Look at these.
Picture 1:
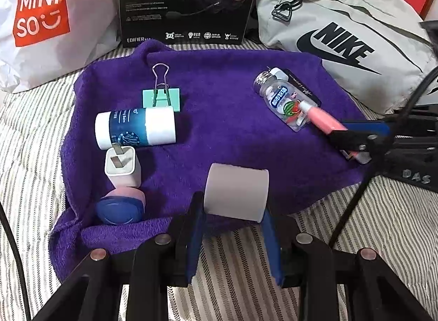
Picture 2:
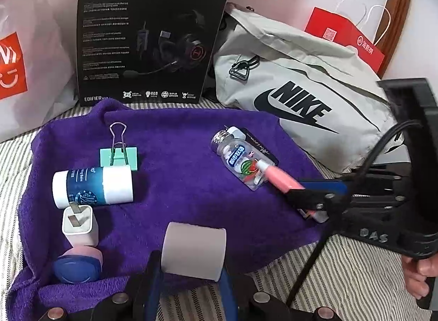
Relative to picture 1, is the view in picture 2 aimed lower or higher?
higher
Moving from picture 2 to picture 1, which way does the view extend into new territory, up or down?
down
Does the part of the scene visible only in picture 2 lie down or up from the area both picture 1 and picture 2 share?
up
